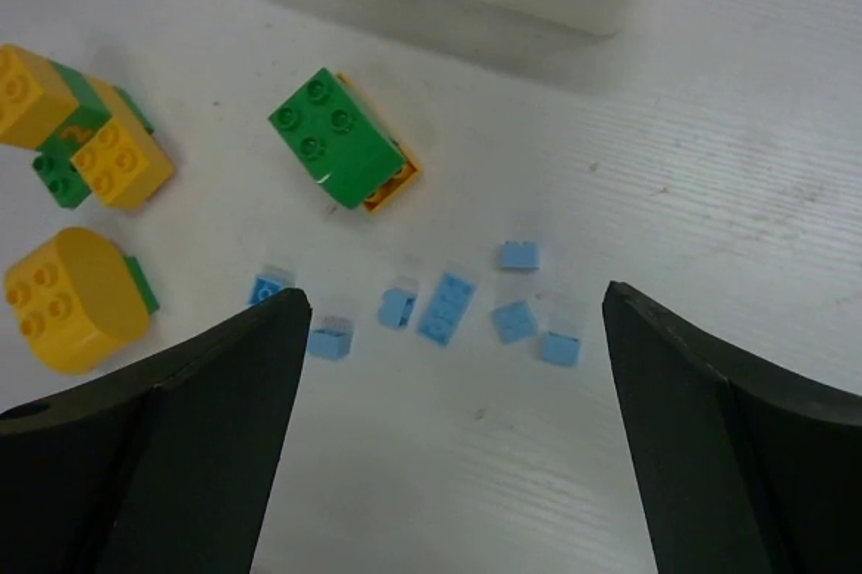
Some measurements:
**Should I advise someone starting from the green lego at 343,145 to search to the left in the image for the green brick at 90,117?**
yes

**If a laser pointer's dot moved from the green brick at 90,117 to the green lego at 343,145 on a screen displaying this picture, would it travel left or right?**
right

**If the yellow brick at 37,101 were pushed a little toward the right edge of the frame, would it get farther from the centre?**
no

